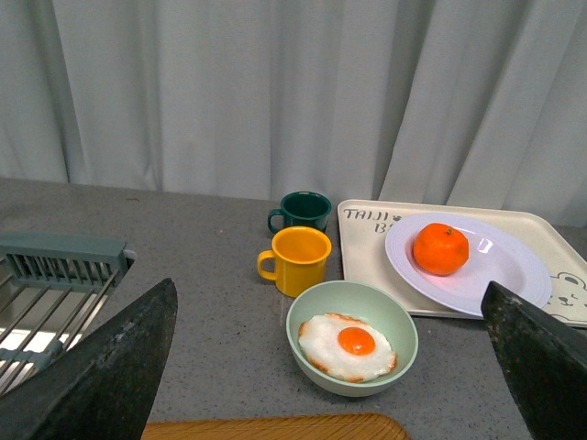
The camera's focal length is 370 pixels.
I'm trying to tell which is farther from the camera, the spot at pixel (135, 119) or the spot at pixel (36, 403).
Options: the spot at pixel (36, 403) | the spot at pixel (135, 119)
the spot at pixel (135, 119)
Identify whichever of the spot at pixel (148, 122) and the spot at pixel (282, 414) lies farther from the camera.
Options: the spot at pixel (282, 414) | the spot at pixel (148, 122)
the spot at pixel (148, 122)
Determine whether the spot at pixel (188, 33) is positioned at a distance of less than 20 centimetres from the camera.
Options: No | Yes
No
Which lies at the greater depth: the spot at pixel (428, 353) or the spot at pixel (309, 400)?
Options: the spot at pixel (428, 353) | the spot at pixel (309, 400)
the spot at pixel (428, 353)
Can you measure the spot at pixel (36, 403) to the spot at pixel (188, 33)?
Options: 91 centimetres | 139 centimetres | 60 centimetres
60 centimetres
